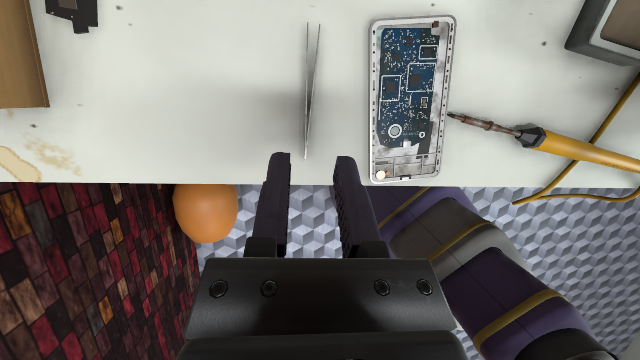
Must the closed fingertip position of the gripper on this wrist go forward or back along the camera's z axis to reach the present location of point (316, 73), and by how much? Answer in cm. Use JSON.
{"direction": "forward", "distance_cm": 7.7}

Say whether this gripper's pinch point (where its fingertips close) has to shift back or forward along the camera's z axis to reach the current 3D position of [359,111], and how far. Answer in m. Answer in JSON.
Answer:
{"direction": "forward", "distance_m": 0.092}

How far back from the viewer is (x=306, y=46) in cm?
19.9

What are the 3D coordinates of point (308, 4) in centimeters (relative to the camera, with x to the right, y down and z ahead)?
(-0.9, -14.5, 18.9)

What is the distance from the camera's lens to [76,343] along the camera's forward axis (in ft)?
1.641

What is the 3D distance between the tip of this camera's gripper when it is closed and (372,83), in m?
0.123

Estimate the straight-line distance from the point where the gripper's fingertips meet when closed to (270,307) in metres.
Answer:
0.083

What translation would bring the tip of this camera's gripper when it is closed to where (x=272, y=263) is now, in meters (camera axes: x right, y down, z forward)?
(-0.010, 0.033, -0.063)

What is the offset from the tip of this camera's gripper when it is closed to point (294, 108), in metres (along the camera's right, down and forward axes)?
(-0.020, -0.059, 0.085)

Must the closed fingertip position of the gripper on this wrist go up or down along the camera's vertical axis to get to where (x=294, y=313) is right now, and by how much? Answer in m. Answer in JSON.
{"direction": "down", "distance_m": 0.042}

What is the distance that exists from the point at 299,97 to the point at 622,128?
0.359m

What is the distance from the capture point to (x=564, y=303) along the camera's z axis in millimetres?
309

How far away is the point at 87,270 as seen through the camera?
0.525 m

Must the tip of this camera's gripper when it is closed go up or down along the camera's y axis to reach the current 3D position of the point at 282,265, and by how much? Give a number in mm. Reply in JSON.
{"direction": "down", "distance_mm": 33}

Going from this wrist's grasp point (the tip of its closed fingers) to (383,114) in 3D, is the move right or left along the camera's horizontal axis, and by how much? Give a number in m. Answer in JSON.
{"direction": "right", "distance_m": 0.065}

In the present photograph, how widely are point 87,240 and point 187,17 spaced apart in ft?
1.987

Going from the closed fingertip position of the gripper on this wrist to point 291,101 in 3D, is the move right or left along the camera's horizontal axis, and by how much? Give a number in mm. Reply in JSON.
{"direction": "left", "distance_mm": 22}

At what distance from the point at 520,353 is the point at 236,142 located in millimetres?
455

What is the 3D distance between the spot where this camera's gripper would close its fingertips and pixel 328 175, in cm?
11.1

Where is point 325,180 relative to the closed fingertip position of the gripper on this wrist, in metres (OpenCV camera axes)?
(0.010, 0.009, 0.112)
